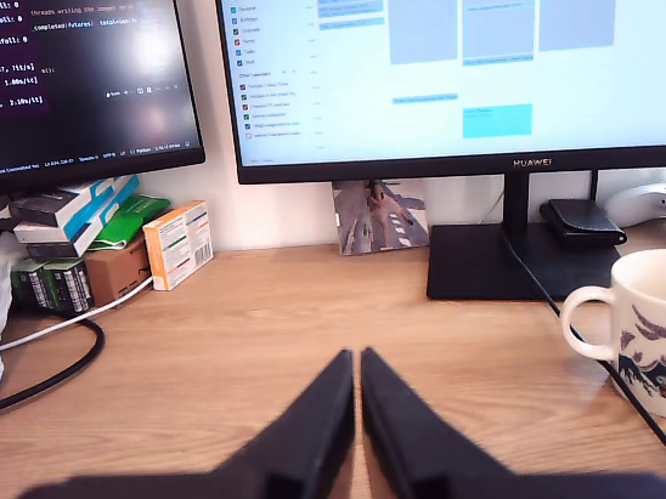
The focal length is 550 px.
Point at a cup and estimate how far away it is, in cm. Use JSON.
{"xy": [659, 330], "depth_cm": 32.9}
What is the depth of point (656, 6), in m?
0.429
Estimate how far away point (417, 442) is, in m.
0.087
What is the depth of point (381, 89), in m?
0.501
